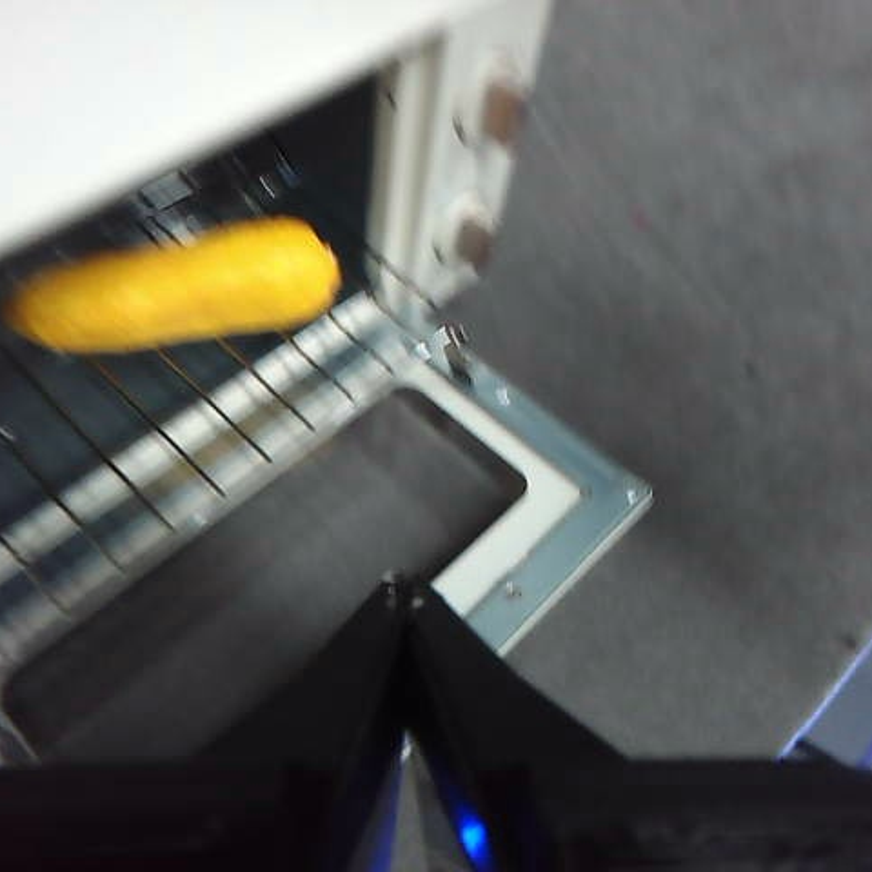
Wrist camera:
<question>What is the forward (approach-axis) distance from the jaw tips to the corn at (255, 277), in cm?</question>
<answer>23.2</answer>
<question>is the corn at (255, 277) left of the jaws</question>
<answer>yes</answer>
